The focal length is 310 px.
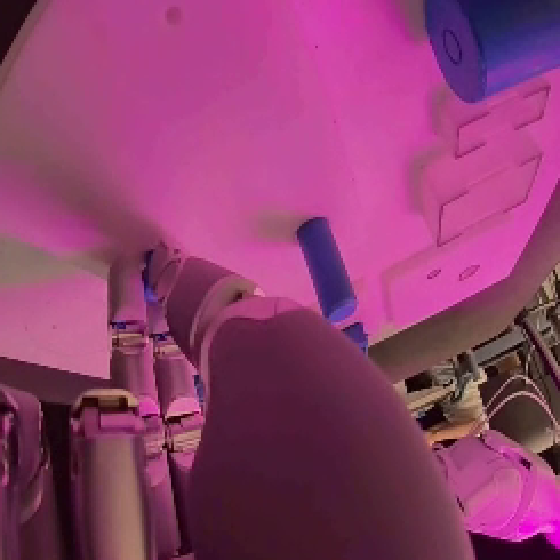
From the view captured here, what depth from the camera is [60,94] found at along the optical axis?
0.074m

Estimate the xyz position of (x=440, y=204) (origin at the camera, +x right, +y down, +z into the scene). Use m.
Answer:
(0.082, -0.034, 0.150)

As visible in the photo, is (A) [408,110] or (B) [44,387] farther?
(B) [44,387]

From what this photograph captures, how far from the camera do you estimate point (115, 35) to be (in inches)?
2.80

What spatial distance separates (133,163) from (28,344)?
0.459 ft

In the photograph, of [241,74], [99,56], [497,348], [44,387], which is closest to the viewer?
[99,56]

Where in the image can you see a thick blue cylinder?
(513, 24)

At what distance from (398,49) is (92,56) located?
0.101 metres

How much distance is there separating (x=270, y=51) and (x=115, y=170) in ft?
0.206

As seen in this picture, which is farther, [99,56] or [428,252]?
[428,252]

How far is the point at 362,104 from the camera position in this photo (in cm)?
11.8

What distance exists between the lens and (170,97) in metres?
0.092

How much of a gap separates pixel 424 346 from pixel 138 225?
47.6 cm

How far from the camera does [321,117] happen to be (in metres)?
0.118

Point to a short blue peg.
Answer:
(330, 275)

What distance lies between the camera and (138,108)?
90mm

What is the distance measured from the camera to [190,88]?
9.2 centimetres

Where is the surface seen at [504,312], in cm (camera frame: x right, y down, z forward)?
(41.0, 2.4, 49.1)

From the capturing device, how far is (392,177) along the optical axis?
0.504ft
